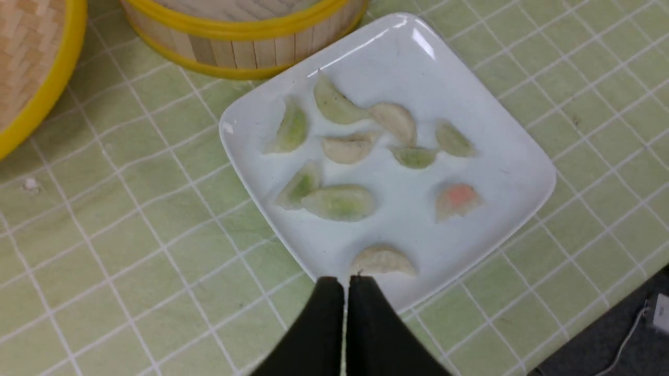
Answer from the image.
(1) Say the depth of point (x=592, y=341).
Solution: About 1038 millimeters.
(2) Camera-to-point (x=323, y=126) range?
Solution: About 417 millimeters.
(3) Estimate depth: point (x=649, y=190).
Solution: About 446 millimeters.
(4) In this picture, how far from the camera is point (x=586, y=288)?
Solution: About 407 millimeters.
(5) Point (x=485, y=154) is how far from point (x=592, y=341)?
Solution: About 822 millimeters.
